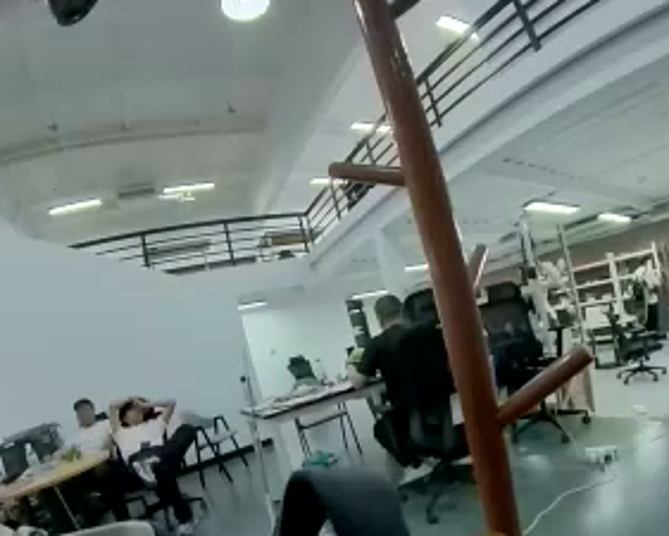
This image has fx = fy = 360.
Question: In this picture, how far from the camera is the spot at (570, 451)?
Answer: The depth is 1.86 metres.

Question: the spot at (444, 530) vs the spot at (620, 513), which is further away
Answer: It would be the spot at (444, 530).

Question: Estimate depth: the spot at (453, 108).
Answer: Depth: 3.71 metres.

Question: I want to know how far the spot at (455, 101) is from the camera.
Answer: That's 3.70 metres.

Question: Measure how far the spot at (415, 503) and the spot at (453, 108) are from each other.
Answer: approx 3.72 metres

